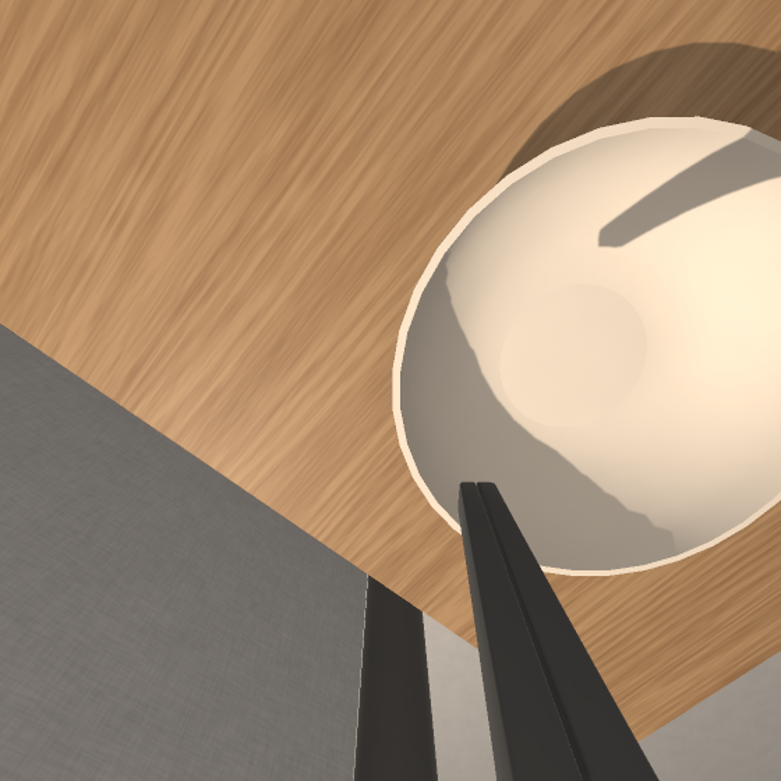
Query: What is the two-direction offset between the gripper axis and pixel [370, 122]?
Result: Move 3.2 cm to the left and 11.0 cm up to align with pixel [370, 122].
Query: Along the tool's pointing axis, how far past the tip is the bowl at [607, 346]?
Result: The bowl at [607, 346] is 9.6 cm ahead.
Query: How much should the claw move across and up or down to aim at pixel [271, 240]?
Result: 7.7 cm to the left and 6.4 cm up to line up with pixel [271, 240].
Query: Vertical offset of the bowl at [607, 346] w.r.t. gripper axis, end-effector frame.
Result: Shift 1.7 cm up to line up.
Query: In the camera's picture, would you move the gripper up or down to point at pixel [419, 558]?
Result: The answer is down.
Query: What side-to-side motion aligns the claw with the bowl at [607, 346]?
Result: It's 8.0 cm to the right.
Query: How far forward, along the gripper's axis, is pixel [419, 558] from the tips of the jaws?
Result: Something like 9.5 cm.
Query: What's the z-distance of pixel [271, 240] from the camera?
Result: Roughly 17.9 cm.
